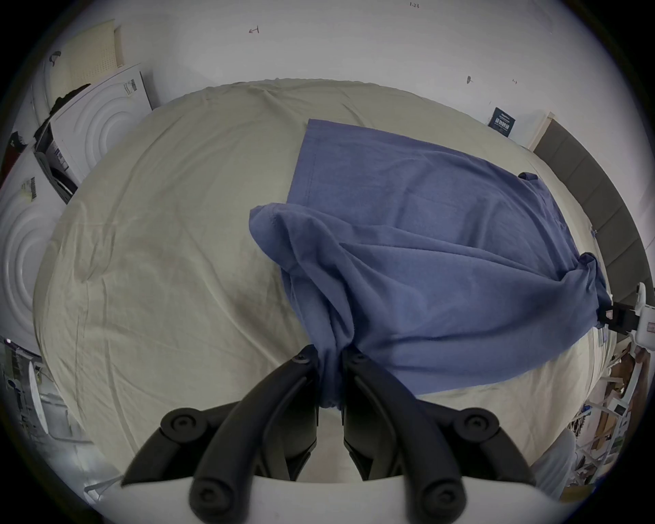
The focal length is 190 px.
Euclidean distance the surface at <289, 167> to the surface at <234, 295> (mm)	154
distance camera to the surface at <161, 312> (mm)	127
camera-to-surface at <454, 210> distance (mm)	194
farther one between the surface at <191, 216> and the surface at <234, 295>	surface at <191, 216>
